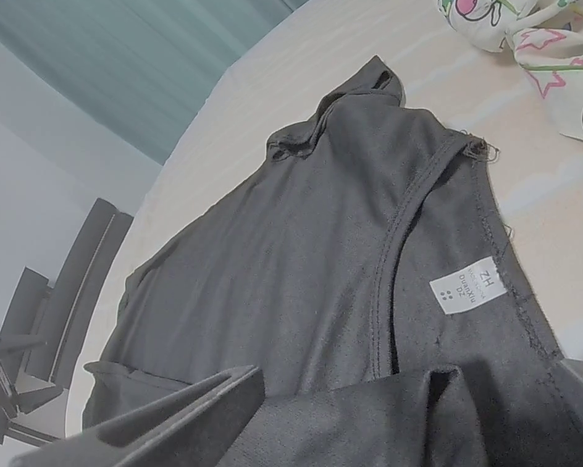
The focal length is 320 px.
does the camera sit more than 51 mm from the surface at [224, 386] Answer: yes
In this image, which is closer: the surface at [396, 426] or the surface at [265, 319]? Answer: the surface at [396, 426]
Depth reading at the surface at [398, 204]? Answer: 179 mm
Which of the two, the surface at [177, 10] or the surface at [460, 110], is further from the camera? Answer: the surface at [177, 10]
